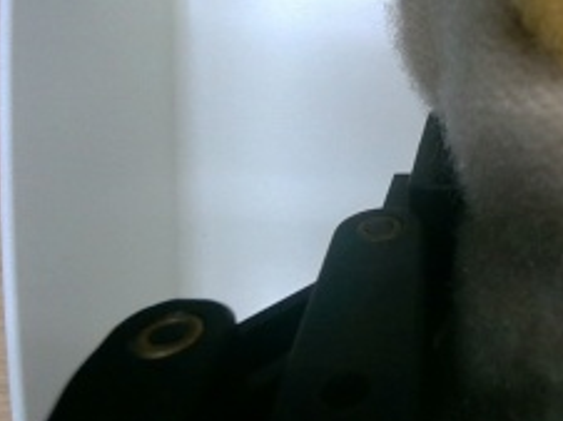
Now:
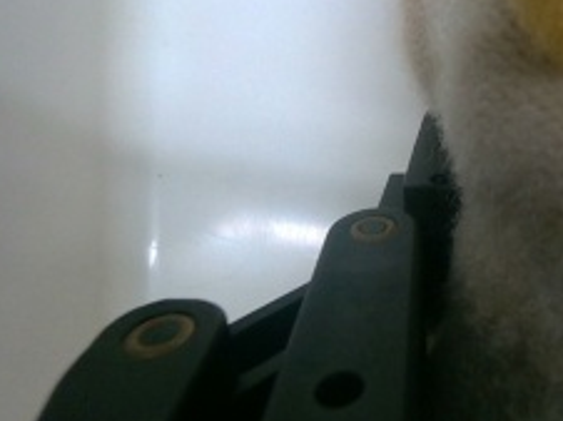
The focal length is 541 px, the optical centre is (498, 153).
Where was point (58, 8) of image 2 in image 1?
[147, 154]
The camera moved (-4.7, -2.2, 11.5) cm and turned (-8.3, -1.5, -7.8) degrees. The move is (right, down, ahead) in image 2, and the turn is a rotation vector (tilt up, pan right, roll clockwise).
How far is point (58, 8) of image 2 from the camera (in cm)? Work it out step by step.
Match in image 1: (147, 154)
Lens distortion: small
With the camera's turn undone = (147, 154) rotated by (8.3, 1.5, 7.8) degrees = (170, 29)
Shift in x = 170 - 58 = 112 px
Pixels from centre = 170 - 498 = -328 px
Depth = (focal length × move right - pixels from centre × move ahead) / shift = (541 × (-4.7) - (-328) × 11.5) / 112 = (-2542.7 - (-3772)) / 112 = 1229.3 / 112 = 11.0 cm
